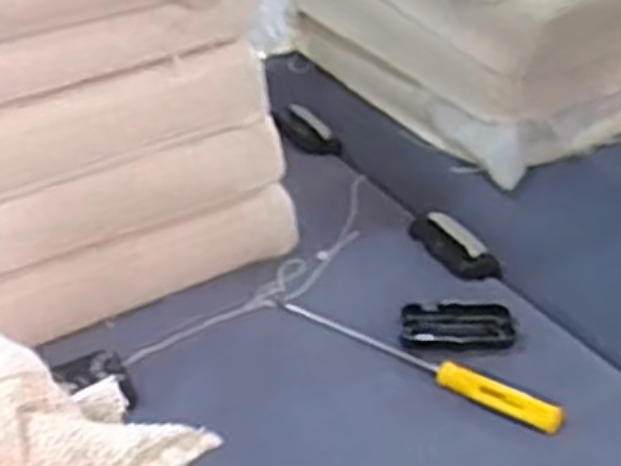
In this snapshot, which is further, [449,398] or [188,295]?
[188,295]

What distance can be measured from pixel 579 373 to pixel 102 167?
496 mm

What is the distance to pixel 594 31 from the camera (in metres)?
1.217

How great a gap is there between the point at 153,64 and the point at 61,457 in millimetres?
655

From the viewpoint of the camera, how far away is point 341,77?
55.72 inches

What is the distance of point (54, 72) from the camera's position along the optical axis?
2.973 ft

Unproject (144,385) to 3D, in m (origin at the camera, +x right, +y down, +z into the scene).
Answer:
(-0.160, 0.147, 0.955)

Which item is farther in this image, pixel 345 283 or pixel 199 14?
pixel 345 283

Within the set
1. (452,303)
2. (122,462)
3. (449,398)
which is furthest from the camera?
(452,303)

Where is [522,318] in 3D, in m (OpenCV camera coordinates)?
(0.211, 0.085, 0.994)

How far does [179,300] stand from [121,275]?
7.2 centimetres

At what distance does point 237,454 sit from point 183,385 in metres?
0.088

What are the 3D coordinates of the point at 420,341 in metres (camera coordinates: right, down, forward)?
(0.110, 0.109, 0.997)

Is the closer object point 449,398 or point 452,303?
point 449,398

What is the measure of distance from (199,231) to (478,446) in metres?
0.361

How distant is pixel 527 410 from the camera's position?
88.3 centimetres

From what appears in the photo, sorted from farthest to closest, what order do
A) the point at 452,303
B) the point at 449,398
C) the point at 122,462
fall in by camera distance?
1. the point at 452,303
2. the point at 449,398
3. the point at 122,462

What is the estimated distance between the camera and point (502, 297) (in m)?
1.018

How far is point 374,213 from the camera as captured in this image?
116.2cm

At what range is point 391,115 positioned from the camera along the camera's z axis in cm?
136.9

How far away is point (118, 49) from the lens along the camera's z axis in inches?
36.39

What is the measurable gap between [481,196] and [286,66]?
0.442 m

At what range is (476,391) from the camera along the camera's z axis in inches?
35.75
